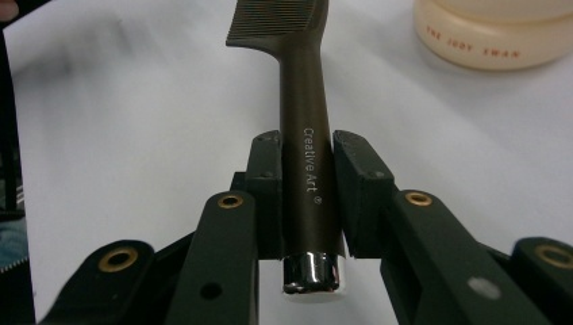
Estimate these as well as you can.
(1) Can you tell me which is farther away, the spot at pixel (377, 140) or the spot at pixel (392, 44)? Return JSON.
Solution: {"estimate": "spot at pixel (392, 44)"}
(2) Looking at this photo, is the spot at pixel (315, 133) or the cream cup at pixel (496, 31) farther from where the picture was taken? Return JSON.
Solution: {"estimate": "cream cup at pixel (496, 31)"}
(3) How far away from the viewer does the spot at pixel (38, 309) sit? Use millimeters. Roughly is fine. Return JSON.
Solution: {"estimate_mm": 174}
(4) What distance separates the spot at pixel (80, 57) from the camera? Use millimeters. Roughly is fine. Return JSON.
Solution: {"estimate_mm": 310}
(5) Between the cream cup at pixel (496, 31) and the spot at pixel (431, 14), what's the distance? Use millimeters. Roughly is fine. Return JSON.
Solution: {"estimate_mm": 38}
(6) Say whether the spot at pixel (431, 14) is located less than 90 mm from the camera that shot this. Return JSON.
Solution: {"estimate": false}
